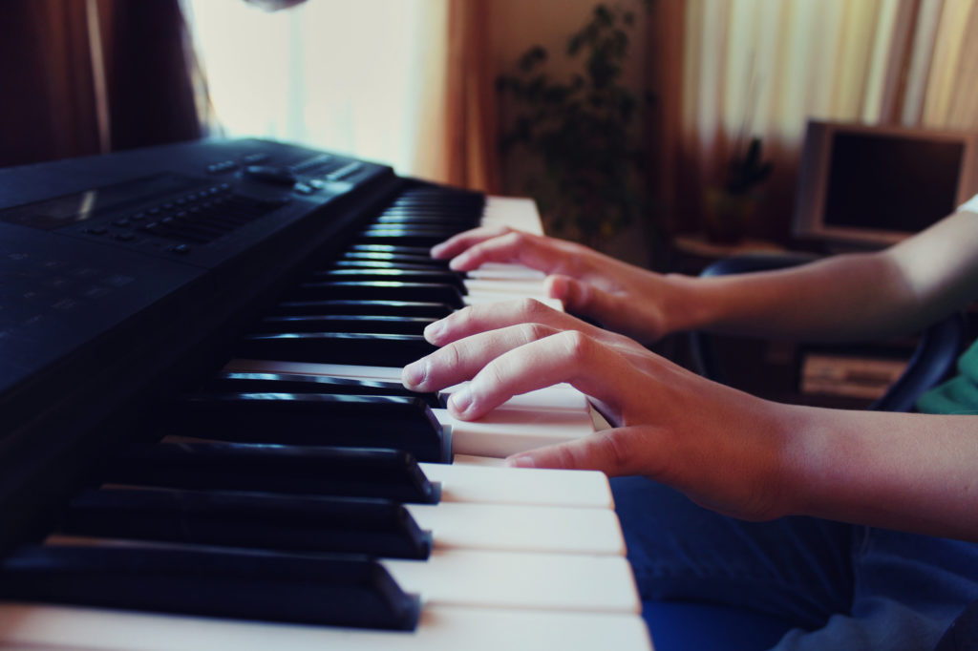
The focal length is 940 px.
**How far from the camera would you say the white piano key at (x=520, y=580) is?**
Approximately 21.0 cm.

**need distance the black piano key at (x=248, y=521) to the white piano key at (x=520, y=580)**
It comes to 6.3 cm.

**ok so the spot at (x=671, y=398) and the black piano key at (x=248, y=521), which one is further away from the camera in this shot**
Farther: the spot at (x=671, y=398)

